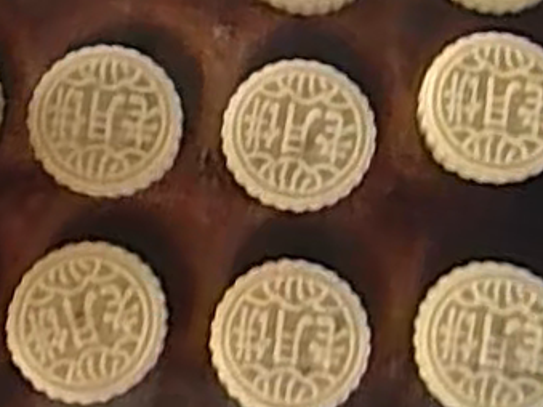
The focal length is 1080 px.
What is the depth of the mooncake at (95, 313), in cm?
50.1
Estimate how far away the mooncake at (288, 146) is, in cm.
52.0
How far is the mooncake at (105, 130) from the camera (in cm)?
52.1
